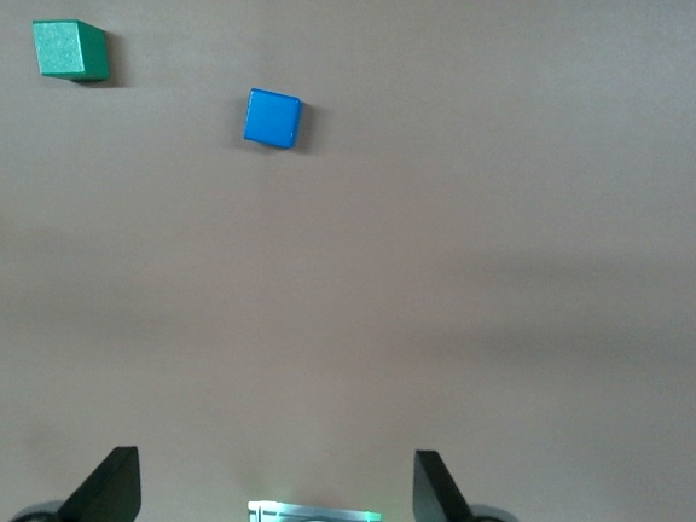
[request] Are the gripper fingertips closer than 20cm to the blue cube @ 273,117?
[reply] nope
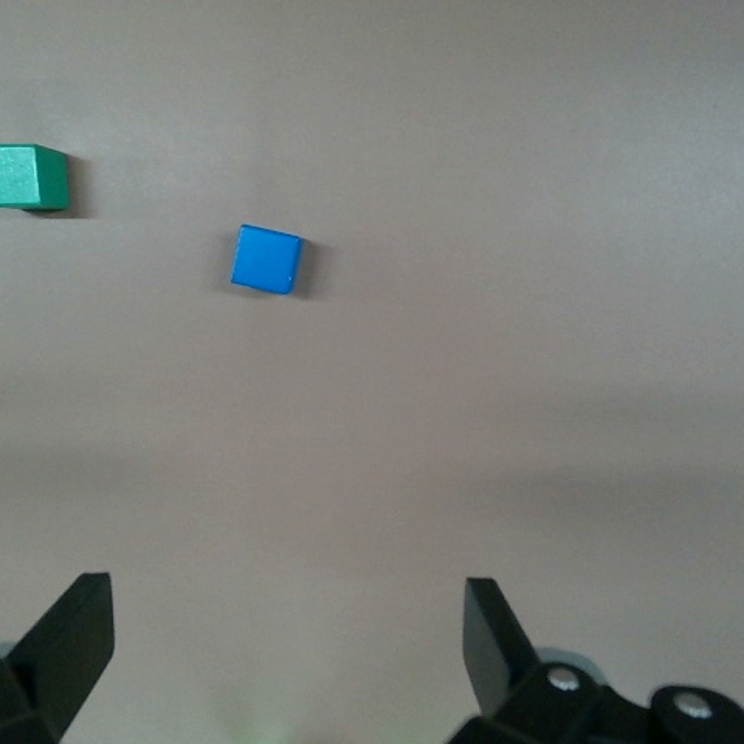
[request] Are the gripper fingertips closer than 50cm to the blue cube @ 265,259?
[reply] yep
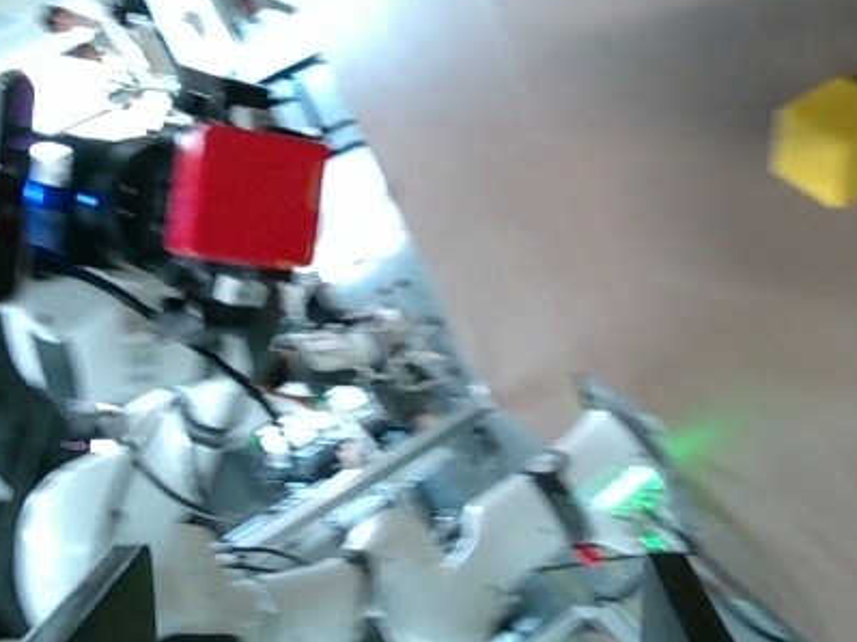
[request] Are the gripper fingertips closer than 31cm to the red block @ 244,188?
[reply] yep
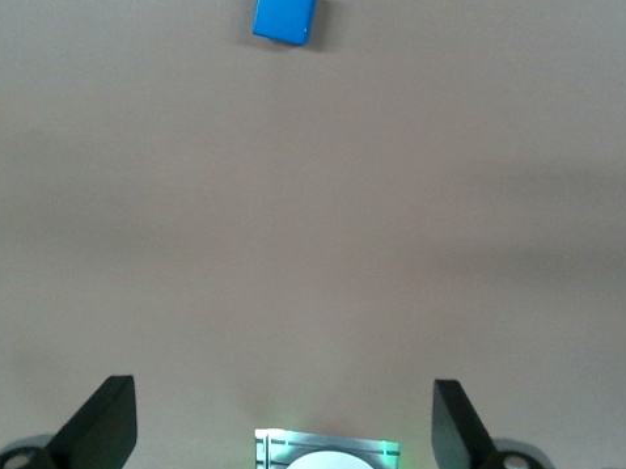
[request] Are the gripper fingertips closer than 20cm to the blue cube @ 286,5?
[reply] nope
